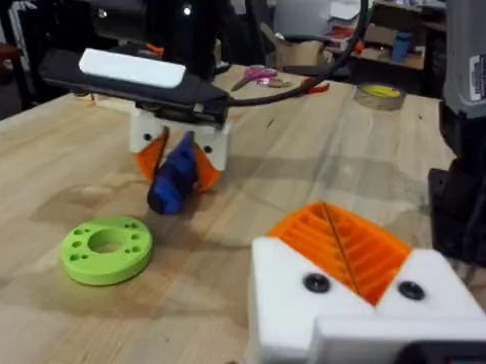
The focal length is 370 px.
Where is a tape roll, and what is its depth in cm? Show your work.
Position in the image: (378, 96)
Opposite edges: (355, 93), (403, 101)
Size in the image = √((403 − 355)² + (101 − 93)²) = 49 px
Physical size ≈ 10.2 cm
Depth = focal length × physical size ÷ size in the image = 370 × 10.2 ÷ 49 = 77.0 cm
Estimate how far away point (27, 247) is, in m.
0.39
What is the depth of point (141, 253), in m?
0.36
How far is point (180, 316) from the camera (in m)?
0.33
